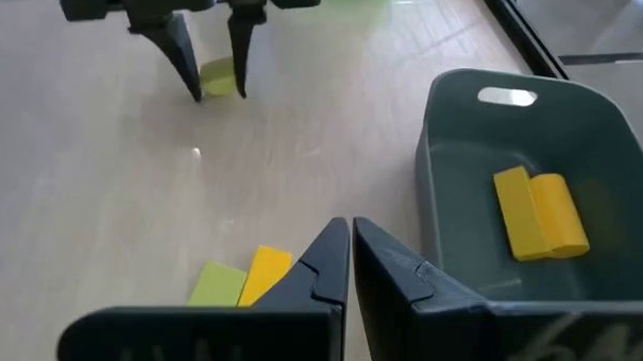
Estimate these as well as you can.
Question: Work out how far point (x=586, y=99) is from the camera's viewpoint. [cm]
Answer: 26.0 cm

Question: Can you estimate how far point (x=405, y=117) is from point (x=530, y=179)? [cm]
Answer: 12.0 cm

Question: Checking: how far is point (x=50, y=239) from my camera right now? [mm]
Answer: 240 mm

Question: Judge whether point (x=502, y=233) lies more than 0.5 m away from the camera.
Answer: No

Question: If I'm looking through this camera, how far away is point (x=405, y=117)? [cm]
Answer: 32.9 cm

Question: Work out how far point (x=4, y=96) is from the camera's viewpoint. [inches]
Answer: 11.6 in

